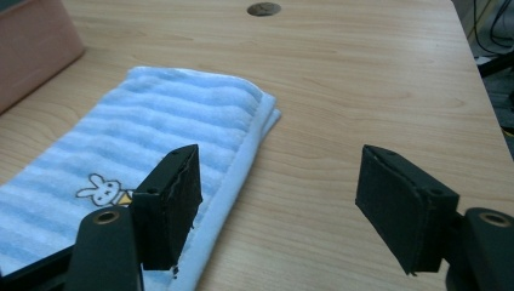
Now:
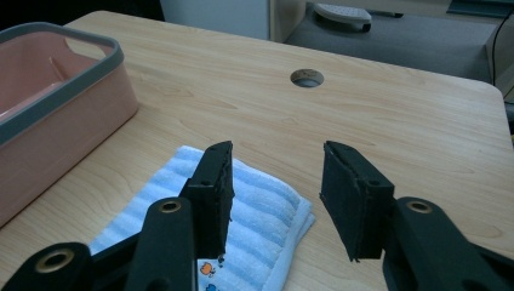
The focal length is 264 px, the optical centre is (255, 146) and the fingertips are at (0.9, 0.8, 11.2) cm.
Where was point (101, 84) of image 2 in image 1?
[30, 7]
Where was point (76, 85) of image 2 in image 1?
out of view
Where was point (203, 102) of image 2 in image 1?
[156, 39]
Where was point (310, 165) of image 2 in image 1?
[273, 74]
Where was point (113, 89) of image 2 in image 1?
[48, 17]
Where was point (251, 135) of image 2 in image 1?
[209, 58]
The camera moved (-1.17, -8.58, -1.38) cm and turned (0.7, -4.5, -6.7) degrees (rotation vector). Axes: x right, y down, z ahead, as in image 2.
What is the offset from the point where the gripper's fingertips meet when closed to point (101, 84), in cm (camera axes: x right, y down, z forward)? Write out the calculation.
Match in image 1: (30, 7)
Lens distortion: small
With the camera's turn undone = (30, 7) rotated by (-0.7, 4.5, 6.7) degrees = (81, -4)
Parallax in y = -4 − 84 = -88 px
Pixels from centre = -4 − 146 = -150 px
Depth = (focal length × move down − pixels from centre × move ahead) / parallax = (264 × (-8.58) − (-150) × (-1.38)) / (-88) = (-2265.12 − 207) / (-88) = -2472.12 / (-88) = 28.1 cm
Right of the camera ≈ -16.6 cm
Down from the camera ≈ -6.7 cm
Offset = (right, down, depth) − fingertips = (-16.6, -6.7, 28.1) − (0.9, 0.8, 11.2) = (-17.5, -7.5, 16.9) cm
Is that point where the fingertips would close? no
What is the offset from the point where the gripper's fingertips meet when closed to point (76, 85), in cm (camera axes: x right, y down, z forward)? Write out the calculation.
Match in image 1: out of view, so can't triangulate
Depth by eye ≈ 25.9 cm
Right of the camera = (x − centre x) × depth / focal length = (76 − 255) × 25.9 / 264 = -17.6 cm
Down from the camera = (y − centre y) × depth / focal length = (85 − 146) × 25.9 / 264 = -6.0 cm
Offset = (right, down, depth) − fingertips = (-17.6, -6.0, 25.9) − (0.9, 0.8, 11.2) = (-18.5, -6.8, 14.7) cm
Is that point where the fingertips would close? no
